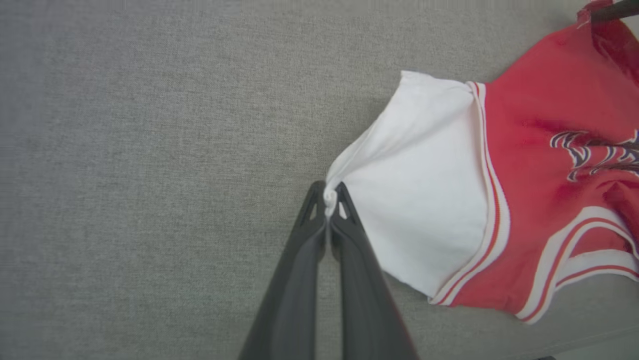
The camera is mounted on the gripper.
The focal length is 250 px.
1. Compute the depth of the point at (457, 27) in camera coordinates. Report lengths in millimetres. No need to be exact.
220
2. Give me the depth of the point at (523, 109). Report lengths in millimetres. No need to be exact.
193
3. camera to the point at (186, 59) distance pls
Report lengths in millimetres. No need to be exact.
167
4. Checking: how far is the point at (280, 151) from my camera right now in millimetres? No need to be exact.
165
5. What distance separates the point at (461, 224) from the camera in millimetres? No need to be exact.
149
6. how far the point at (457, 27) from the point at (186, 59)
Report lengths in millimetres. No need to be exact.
232
